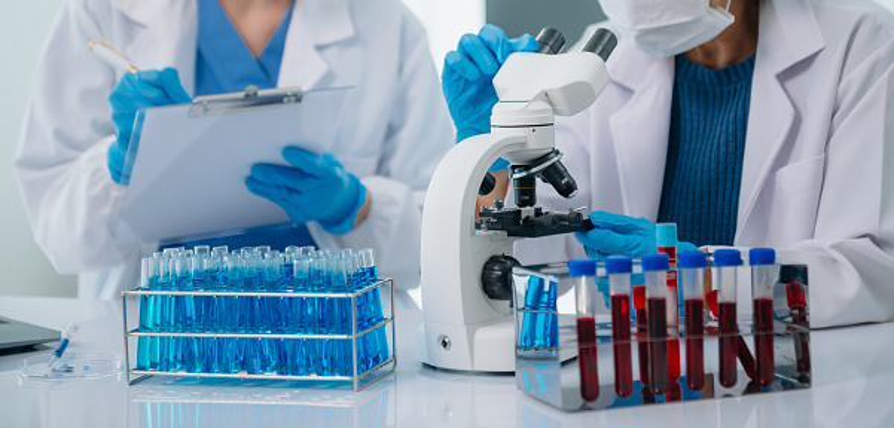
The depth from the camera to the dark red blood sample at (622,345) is 1.20 metres.
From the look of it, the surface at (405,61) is 2.14 metres from the camera.
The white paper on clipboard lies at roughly 1.68 metres from the camera.
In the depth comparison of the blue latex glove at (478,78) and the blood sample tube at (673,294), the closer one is the blood sample tube.
